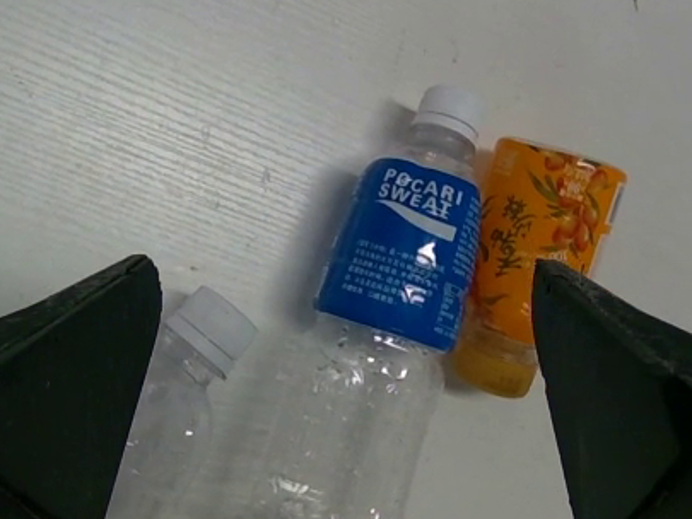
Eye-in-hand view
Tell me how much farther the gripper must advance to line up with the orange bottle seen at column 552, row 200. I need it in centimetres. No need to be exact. Roughly 10 centimetres.
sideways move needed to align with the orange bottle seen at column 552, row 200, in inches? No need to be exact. Right: 3 inches.
